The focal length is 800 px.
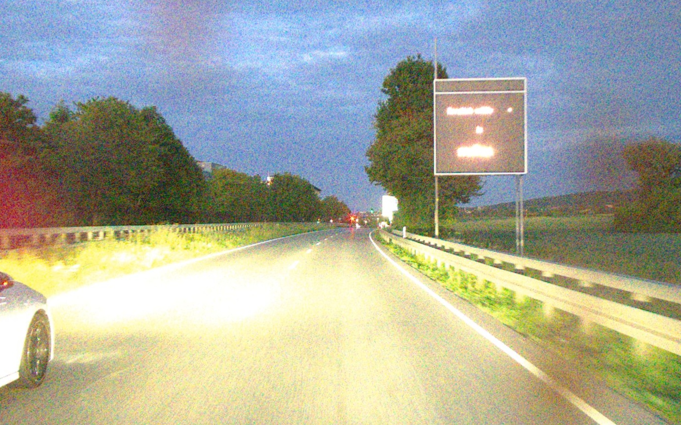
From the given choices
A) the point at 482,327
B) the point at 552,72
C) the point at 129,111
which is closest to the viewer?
the point at 482,327

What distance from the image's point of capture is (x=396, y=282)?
19.6 meters

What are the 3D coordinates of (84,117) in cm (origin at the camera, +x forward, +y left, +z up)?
(6664, 2131, 755)

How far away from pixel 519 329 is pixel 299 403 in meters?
5.70

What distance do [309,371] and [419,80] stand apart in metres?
50.9

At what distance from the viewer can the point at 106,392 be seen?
701cm

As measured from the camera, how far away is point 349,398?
22.6 ft

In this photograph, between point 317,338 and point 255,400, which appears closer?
point 255,400

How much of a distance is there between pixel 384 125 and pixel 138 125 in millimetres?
22477

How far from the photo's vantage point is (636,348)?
926 cm

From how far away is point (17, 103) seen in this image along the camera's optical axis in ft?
178

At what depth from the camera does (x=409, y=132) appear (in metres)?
54.4

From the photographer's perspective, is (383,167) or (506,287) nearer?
(506,287)

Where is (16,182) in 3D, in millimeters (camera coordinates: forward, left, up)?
(51827, 20987, 1853)

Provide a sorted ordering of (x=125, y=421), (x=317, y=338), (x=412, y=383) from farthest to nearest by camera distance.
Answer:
(x=317, y=338)
(x=412, y=383)
(x=125, y=421)

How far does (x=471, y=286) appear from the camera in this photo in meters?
17.4

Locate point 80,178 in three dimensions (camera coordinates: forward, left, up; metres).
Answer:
(60.88, 19.78, 2.46)

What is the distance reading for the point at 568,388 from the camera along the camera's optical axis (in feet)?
24.0

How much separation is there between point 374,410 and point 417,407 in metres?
0.38

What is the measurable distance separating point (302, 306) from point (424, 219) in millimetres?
36789

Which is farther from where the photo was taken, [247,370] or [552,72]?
[552,72]

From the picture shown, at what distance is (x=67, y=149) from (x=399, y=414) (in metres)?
62.9

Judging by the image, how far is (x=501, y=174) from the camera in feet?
102
